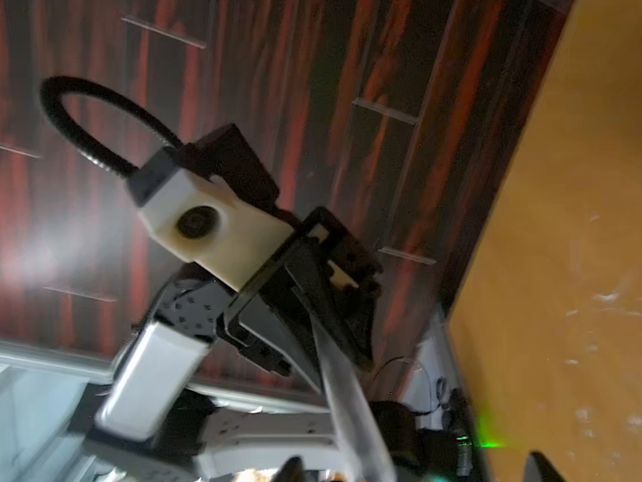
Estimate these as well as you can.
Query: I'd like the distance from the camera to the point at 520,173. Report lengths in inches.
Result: Depth: 20.6 inches.
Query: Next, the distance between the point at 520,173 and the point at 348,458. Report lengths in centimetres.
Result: I get 49.7 centimetres.
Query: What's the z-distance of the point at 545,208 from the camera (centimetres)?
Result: Roughly 43.6 centimetres.
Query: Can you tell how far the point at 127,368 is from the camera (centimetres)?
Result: 41.3 centimetres.
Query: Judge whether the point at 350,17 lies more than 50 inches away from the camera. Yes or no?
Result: no
